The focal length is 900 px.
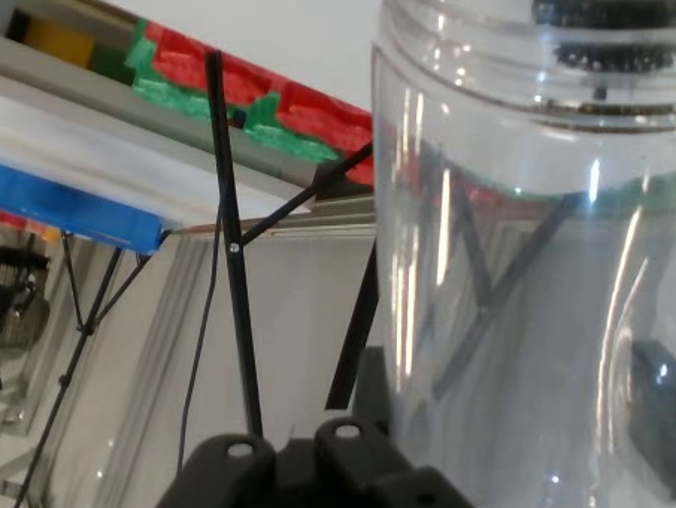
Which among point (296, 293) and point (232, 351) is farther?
point (232, 351)

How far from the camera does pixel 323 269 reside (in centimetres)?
191.3

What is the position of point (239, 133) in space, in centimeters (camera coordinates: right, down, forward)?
(-14.2, -17.4, 129.7)

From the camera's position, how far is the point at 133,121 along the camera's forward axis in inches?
48.21

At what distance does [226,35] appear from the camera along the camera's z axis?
0.652m

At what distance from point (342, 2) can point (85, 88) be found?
74.8 centimetres

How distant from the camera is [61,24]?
2.736m

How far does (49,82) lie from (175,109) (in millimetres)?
163

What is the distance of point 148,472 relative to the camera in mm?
2708

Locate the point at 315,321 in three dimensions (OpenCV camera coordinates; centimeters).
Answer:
(-4.7, 14.1, 187.5)

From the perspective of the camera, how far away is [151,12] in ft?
2.139

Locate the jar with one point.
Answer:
(585, 218)

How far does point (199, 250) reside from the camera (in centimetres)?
293.9

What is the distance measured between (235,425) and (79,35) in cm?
136.5

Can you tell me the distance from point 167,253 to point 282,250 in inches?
47.46

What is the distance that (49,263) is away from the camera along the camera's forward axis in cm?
556.7

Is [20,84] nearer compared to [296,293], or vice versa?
[20,84]

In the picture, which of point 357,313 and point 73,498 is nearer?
point 357,313
